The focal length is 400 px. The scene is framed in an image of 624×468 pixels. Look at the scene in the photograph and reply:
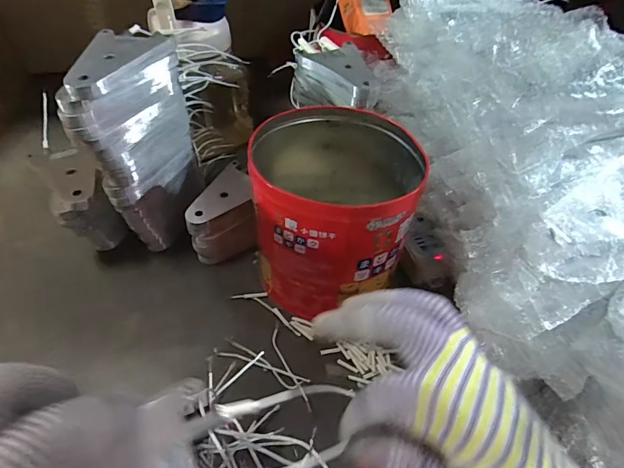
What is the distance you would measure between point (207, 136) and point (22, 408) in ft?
1.407

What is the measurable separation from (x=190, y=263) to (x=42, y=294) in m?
0.150

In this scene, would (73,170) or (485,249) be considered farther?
(73,170)

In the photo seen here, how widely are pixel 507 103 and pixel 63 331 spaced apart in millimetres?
436

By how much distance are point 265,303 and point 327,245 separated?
129 mm

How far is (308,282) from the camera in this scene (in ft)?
1.192

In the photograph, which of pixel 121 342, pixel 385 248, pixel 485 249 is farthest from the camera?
pixel 121 342

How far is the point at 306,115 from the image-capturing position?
359mm

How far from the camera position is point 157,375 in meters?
0.356

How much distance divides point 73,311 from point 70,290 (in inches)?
1.12

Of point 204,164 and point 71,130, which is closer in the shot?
point 71,130

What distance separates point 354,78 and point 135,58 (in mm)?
200

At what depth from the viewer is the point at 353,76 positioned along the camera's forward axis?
0.396m

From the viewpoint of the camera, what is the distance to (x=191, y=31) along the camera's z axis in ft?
1.478

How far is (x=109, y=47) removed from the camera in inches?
13.23

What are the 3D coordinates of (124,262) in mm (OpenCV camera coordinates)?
(-212, 32, 450)

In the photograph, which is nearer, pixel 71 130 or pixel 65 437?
pixel 65 437

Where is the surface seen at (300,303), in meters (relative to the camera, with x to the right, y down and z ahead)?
(-0.011, 0.067, 0.386)

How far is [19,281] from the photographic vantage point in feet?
1.392

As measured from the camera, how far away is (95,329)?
1.275 ft

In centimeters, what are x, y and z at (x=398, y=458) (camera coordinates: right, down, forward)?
(3.9, 10.2, 18.0)

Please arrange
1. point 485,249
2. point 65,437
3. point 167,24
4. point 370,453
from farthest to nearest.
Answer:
1. point 167,24
2. point 485,249
3. point 370,453
4. point 65,437

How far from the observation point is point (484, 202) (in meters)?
0.327
